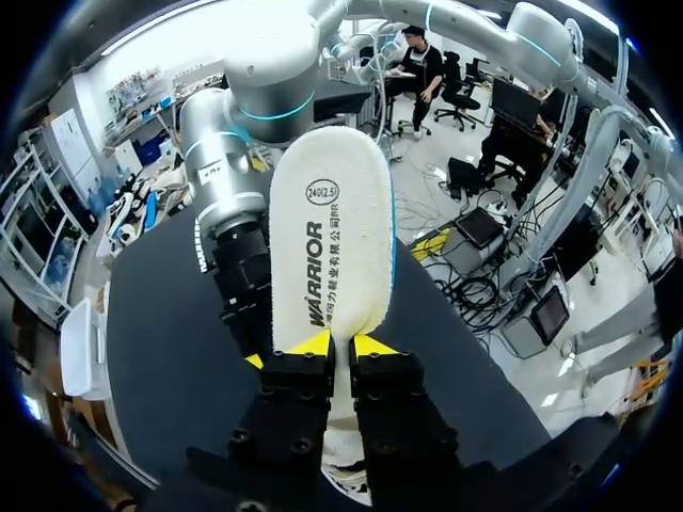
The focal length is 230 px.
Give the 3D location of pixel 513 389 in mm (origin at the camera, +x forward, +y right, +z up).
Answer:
(224, 265, -217)

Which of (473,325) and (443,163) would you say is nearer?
(473,325)

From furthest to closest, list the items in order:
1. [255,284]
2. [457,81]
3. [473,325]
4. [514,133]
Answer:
[457,81] → [514,133] → [473,325] → [255,284]

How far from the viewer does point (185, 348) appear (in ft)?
0.93

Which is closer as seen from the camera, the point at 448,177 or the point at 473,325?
the point at 473,325

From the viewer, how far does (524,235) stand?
1.01 m

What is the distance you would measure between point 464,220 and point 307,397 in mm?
1121

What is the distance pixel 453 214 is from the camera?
1.54m

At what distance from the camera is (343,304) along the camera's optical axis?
3.67 inches

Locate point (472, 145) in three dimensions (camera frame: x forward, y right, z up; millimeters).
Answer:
(2302, 1632, 1337)

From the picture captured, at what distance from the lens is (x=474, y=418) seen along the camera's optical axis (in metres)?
0.21

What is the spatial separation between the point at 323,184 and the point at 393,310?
0.909ft

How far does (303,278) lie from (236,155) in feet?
0.79

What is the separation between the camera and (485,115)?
283.0cm

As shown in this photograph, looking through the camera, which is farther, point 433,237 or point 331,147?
point 433,237

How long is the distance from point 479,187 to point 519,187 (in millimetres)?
422

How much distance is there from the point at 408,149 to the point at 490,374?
2.27 metres

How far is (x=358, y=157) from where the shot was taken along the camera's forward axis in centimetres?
8.3

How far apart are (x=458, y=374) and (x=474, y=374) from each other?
1.09 inches

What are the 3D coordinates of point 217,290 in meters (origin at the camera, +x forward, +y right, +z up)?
(0.349, -0.222, -0.070)

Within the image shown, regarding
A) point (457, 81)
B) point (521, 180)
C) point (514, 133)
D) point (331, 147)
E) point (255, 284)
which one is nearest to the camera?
point (331, 147)

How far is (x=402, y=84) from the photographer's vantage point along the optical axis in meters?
1.78

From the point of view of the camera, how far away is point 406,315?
0.32m
